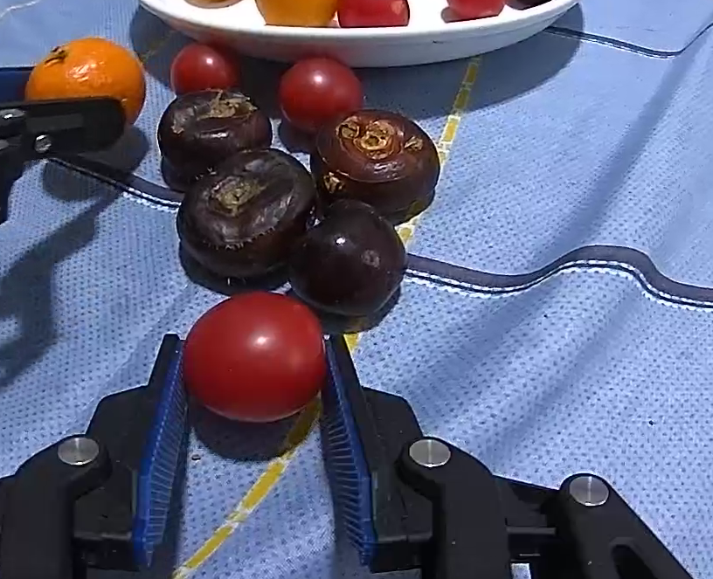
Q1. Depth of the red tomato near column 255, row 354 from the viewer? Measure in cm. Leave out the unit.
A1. 10.8

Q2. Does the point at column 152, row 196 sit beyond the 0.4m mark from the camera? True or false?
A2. False.

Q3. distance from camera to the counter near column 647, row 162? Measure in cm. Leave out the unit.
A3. 16.6

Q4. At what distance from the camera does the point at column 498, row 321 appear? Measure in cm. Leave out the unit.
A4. 14.5

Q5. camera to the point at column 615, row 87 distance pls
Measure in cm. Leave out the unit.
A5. 21.2

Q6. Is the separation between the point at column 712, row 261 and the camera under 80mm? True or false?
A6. False.

